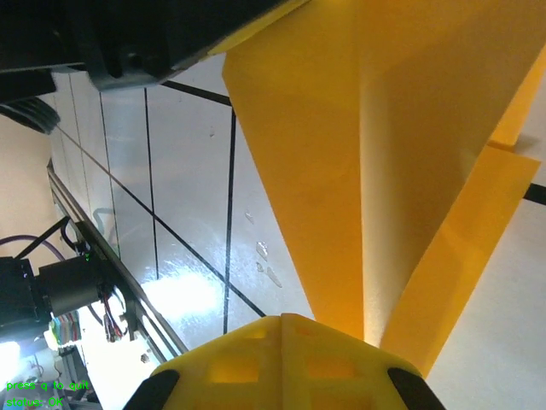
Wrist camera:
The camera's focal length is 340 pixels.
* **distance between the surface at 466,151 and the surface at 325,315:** 7.8 centimetres.
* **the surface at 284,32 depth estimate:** 11.0 centimetres.
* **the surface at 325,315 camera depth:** 12.9 centimetres.
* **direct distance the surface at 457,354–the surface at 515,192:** 5.1 centimetres.
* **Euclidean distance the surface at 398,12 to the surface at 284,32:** 4.0 centimetres.
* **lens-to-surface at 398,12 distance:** 8.3 centimetres.
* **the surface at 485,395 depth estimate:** 9.4 centimetres.
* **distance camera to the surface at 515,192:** 7.8 centimetres.
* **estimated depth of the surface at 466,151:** 8.1 centimetres.
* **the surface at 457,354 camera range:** 9.8 centimetres.
